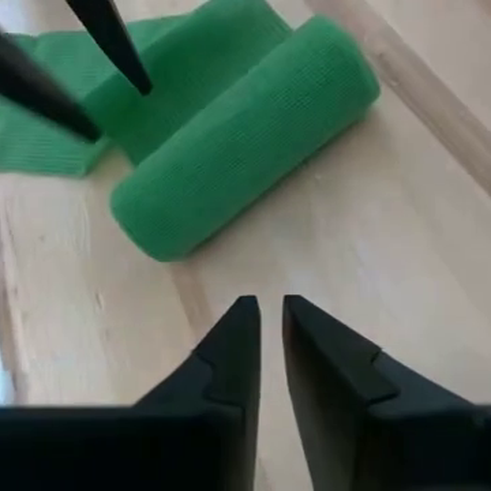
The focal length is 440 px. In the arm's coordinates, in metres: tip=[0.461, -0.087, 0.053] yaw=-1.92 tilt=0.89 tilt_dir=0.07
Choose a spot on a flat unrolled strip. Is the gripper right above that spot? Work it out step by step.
Flat unrolled strip: pixel (29, 130)
Where the gripper would land: (326, 356)
Offset right in the image ≈ -0.171 m
Offset up in the image ≈ 0.151 m
Image right, in the arm's axes = (cos(yaw), sin(yaw)) = (cos(-1.92), sin(-1.92)) = (-0.342, -0.940)
Image up, in the arm's axes = (-sin(yaw), cos(yaw)) = (0.940, -0.342)
Move = offset right × image right + offset up × image up = -0.171 × (-0.342, -0.940) + 0.151 × (0.940, -0.342) = (0.200, 0.109) m
New position = tip + move = (0.461, -0.087) + (0.200, 0.109) = (0.661, 0.022) m
Length of the move = √(0.200² + 0.109²) = 0.228 m
Lined up (within 0.02 m)? 0.228 ≥ 0.02, so no
